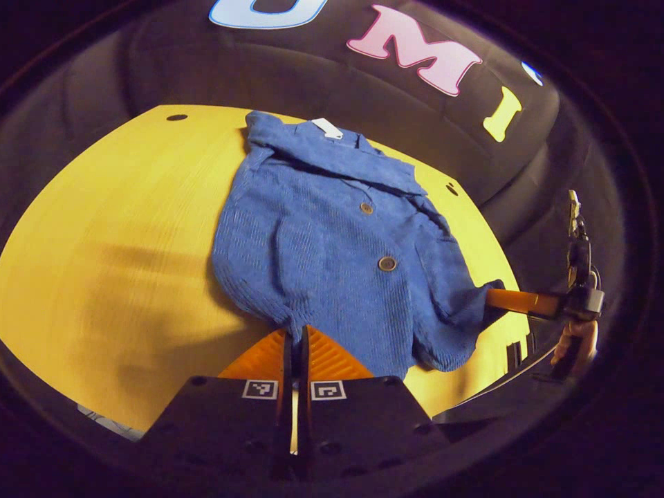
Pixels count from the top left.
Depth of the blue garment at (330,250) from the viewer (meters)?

0.244 m

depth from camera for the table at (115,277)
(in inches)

5.2 in

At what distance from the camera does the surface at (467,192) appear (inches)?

34.4 in

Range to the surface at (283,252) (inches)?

8.3 in

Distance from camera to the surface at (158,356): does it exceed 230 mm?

no

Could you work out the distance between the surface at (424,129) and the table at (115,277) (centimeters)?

83.9 cm

